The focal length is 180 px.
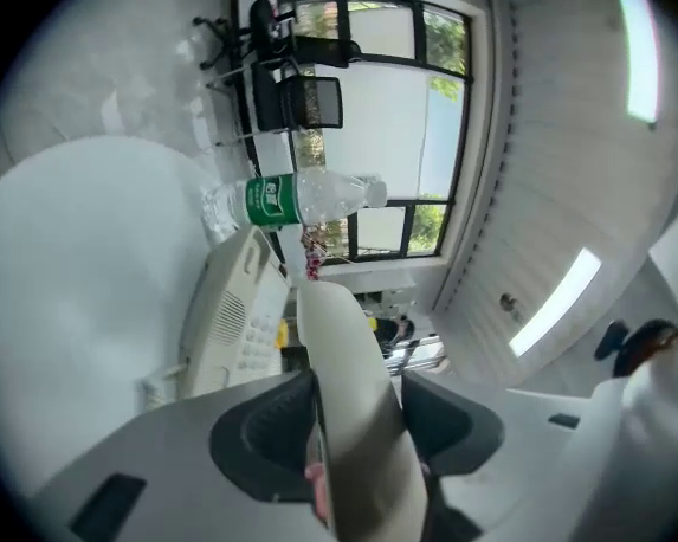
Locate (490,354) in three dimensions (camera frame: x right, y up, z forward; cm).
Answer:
(224.1, -123.0, 194.2)

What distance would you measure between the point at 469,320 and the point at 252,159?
3.799 m

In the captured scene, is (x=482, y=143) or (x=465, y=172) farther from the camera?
(x=465, y=172)

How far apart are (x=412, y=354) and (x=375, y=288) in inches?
168.88

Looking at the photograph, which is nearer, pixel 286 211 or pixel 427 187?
pixel 286 211

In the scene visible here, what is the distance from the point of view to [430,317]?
11.010 feet

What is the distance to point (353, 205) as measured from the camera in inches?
8.16

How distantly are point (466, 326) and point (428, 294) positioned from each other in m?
0.909

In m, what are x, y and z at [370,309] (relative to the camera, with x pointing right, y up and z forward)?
(0.463, -0.562, 2.520)

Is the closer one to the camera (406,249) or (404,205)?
(404,205)

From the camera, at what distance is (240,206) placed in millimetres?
188

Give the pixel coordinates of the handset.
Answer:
[347, 392]

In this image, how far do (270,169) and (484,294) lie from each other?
10.687 feet

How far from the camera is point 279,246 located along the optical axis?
231.2 cm

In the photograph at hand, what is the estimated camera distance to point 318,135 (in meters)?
1.847

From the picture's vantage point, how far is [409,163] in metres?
2.074

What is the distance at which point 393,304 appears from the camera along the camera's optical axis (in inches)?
99.23

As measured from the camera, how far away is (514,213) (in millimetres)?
1529
